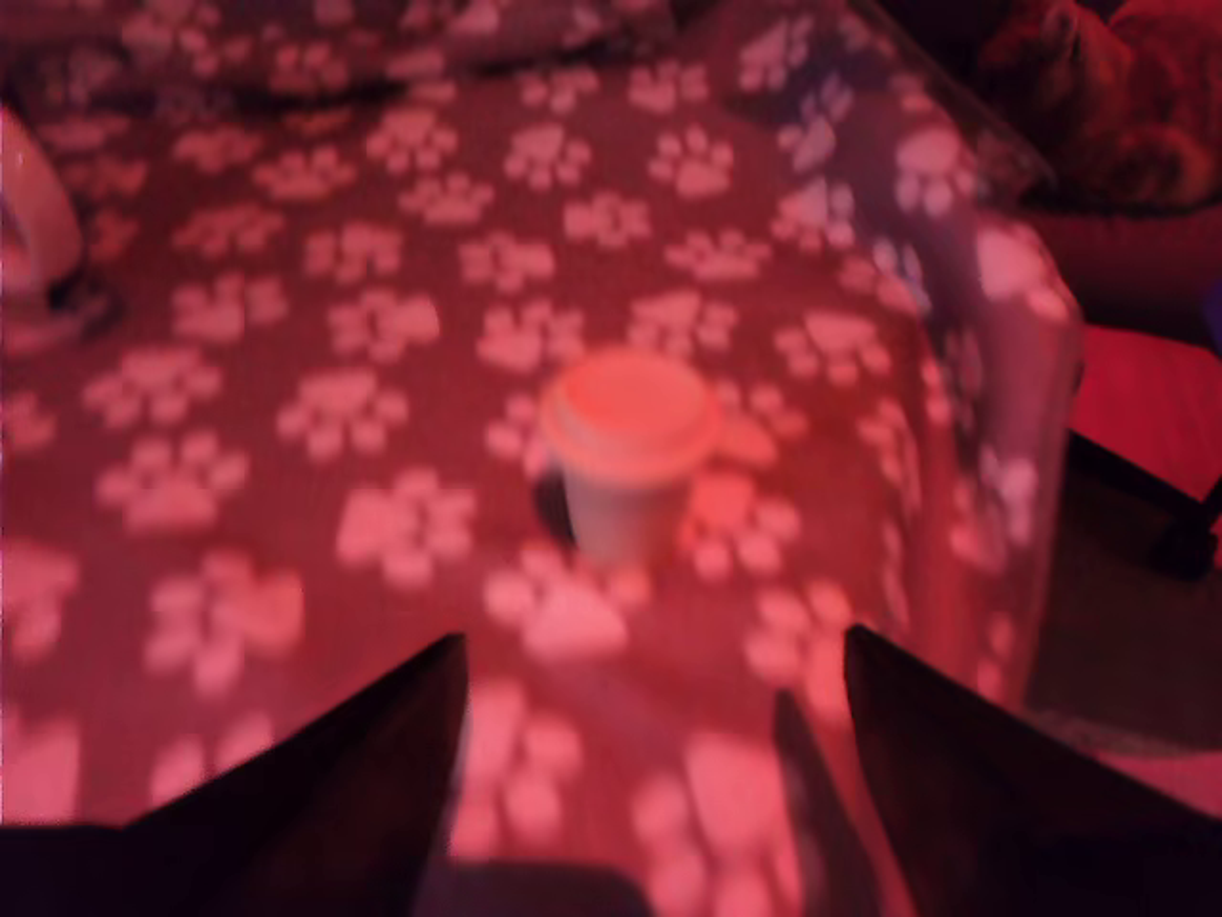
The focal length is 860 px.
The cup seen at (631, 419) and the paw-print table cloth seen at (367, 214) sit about eighteen centimetres from each other.
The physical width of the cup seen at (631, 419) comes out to three centimetres.
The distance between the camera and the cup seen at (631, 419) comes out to sixteen centimetres.
